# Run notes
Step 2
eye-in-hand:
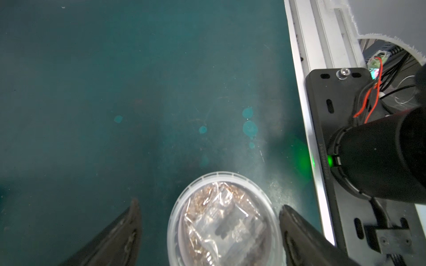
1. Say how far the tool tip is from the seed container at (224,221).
1.0 cm.
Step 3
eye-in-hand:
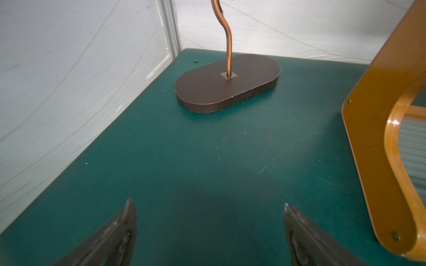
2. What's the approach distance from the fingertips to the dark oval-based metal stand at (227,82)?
22.0 cm.
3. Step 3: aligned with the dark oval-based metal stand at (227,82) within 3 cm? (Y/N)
N.
